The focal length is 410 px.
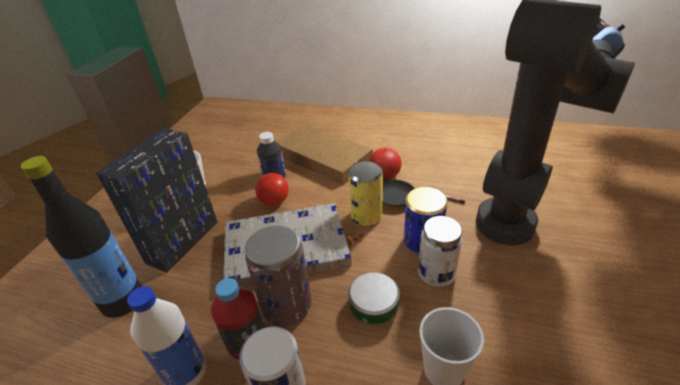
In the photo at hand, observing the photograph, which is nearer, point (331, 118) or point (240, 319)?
point (240, 319)

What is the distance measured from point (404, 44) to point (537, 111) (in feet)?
1.88

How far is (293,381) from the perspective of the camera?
20.69 inches

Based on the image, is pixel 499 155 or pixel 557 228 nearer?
pixel 499 155

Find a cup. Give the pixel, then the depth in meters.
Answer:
[449, 344], 0.605 meters

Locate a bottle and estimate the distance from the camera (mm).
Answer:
(83, 242), 602 mm

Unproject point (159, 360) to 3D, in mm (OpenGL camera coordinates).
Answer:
(-239, -223, -542)

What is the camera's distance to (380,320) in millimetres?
655

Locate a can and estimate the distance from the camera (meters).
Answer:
(366,193), 0.785 meters

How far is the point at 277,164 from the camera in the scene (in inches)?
37.47

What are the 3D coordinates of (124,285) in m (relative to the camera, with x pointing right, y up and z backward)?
(-0.361, -0.157, -0.685)

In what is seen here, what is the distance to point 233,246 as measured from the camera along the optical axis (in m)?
0.79

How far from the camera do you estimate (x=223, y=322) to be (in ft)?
1.87

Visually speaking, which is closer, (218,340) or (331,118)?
(218,340)

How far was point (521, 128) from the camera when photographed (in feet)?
2.10

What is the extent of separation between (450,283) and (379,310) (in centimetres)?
14.8

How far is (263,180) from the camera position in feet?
2.88

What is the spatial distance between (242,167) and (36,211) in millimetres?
2051

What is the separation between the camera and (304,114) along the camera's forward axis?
1.24m

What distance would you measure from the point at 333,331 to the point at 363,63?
30.64 inches
